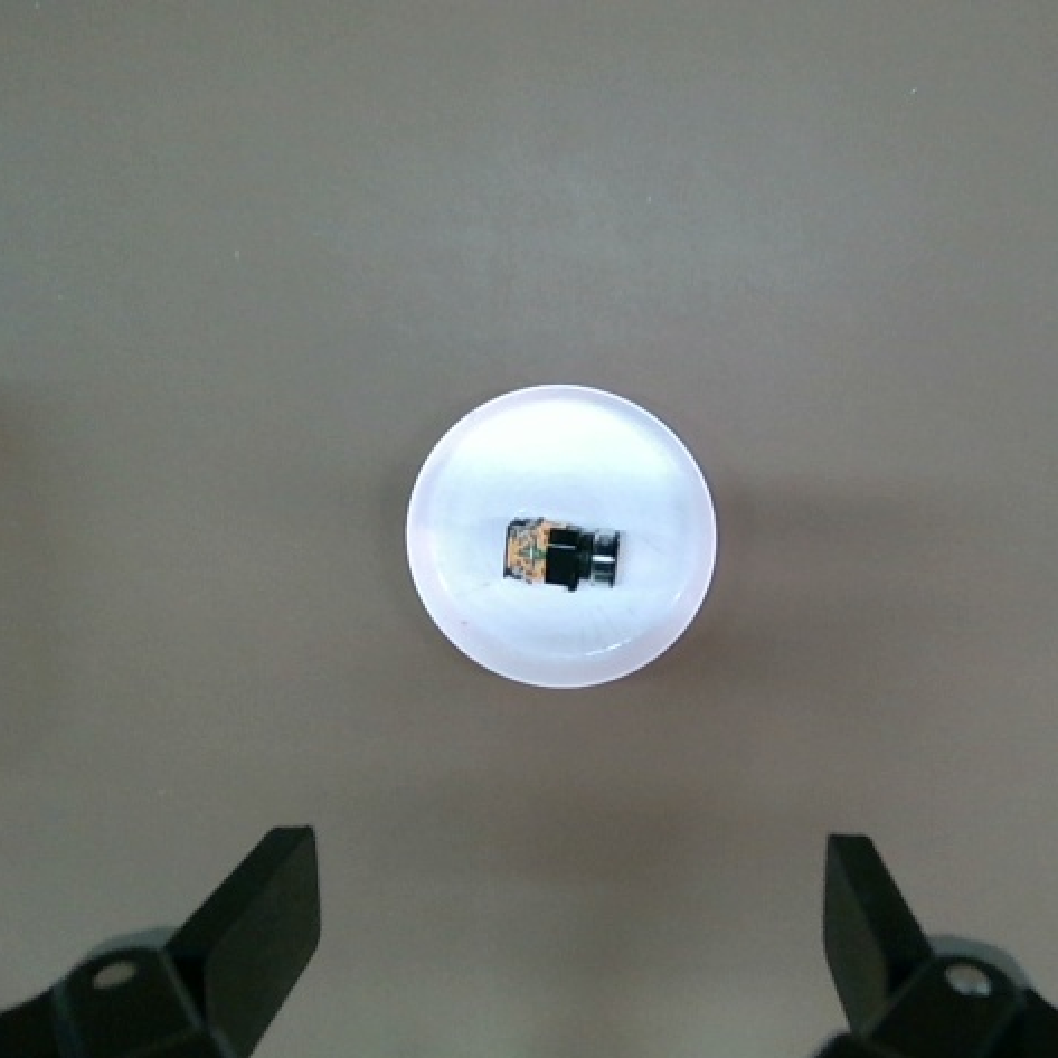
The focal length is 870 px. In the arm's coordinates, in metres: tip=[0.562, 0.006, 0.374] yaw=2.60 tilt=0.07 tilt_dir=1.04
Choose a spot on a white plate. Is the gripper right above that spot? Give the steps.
White plate: at (564, 638)
Where the gripper would land: (611, 531)
Offset right in the image ≈ -0.032 m
Offset up in the image ≈ -0.072 m
Image right, in the arm's axes = (cos(yaw), sin(yaw)) = (cos(2.60), sin(2.60)) = (-0.857, 0.516)
Image up, in the arm's axes = (-sin(yaw), cos(yaw)) = (-0.516, -0.857)
Move = offset right · image right + offset up · image up = -0.032 · (-0.857, 0.516) + (-0.072) · (-0.516, -0.857) = (0.065, 0.045) m
Target = tip + move = (0.562, 0.006) + (0.065, 0.045) = (0.627, 0.051) m
Distance to move = √(0.065² + 0.045²) = 0.079 m
Lined up (within 0.02 m)? 0.079 ≥ 0.02, so no
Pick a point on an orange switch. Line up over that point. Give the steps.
Orange switch: at (558, 555)
Where the gripper would land: (611, 531)
Offset right in the image ≈ -0.031 m
Offset up in the image ≈ -0.012 m
Image right, in the arm's axes = (cos(yaw), sin(yaw)) = (cos(2.60), sin(2.60)) = (-0.857, 0.516)
Image up, in the arm's axes = (-sin(yaw), cos(yaw)) = (-0.516, -0.857)
Move = offset right · image right + offset up · image up = -0.031 · (-0.857, 0.516) + (-0.012) · (-0.516, -0.857) = (0.033, -0.006) m
Target = tip + move = (0.562, 0.006) + (0.033, -0.006) = (0.595, 0.000) m
Distance to move = √(0.033² + (-0.006)²) = 0.034 m
Lined up before the move (within 0.02 m)? 0.034 ≥ 0.02, so no
